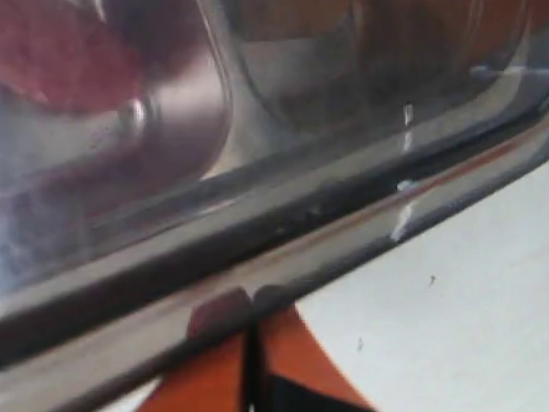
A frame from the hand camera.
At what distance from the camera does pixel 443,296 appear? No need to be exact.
243 millimeters

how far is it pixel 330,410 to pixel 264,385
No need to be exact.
13 millimeters

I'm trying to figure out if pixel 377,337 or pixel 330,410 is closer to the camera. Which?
pixel 330,410

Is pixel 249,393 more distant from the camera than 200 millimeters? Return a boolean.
false

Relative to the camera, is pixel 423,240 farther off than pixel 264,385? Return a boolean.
true

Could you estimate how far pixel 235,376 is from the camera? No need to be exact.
85 millimeters

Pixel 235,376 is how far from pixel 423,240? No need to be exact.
165 millimeters

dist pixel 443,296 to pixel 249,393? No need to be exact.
158 millimeters

